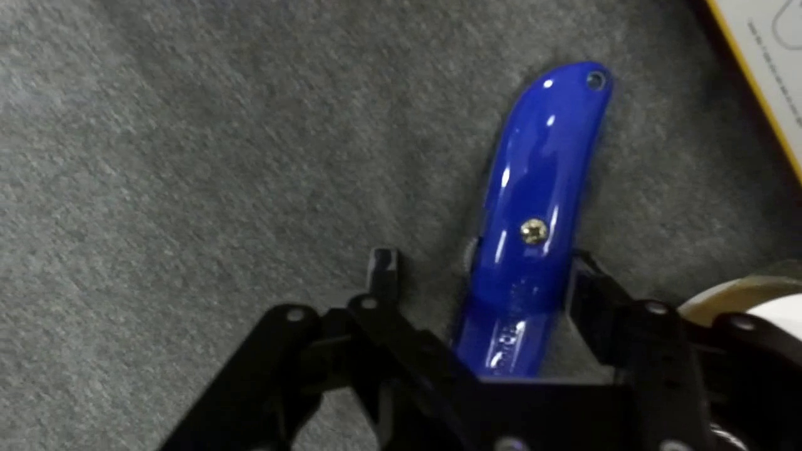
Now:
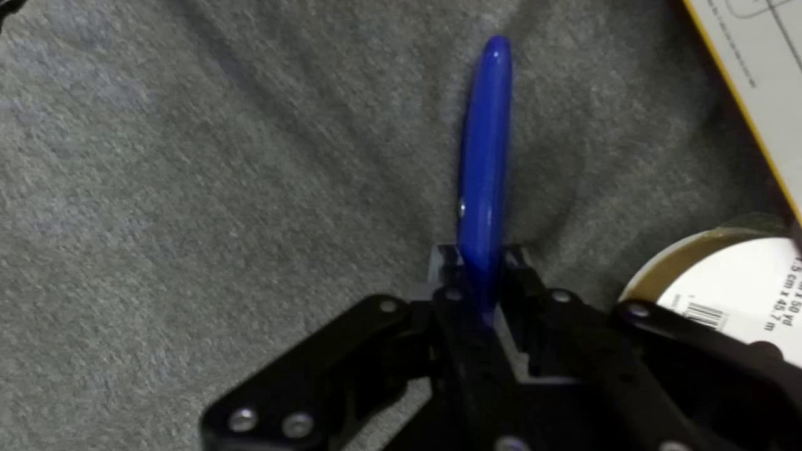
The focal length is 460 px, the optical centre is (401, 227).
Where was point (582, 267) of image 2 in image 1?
hidden
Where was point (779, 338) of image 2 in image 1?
out of view
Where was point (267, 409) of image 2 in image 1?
on the gripper
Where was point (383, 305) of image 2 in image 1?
on the gripper
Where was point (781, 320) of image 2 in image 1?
out of view
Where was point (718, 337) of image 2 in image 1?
on the gripper
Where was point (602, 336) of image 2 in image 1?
on the gripper
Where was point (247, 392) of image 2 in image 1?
on the gripper
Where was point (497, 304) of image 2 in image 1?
moved
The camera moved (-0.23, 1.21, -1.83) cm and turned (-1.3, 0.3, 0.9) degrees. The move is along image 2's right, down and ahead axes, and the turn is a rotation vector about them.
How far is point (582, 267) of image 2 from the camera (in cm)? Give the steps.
In image 1: hidden, so can't triangulate
Estimated depth ≈ 19.0 cm
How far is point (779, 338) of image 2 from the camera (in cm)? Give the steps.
In image 1: out of view, so can't triangulate
Estimated depth ≈ 17.5 cm
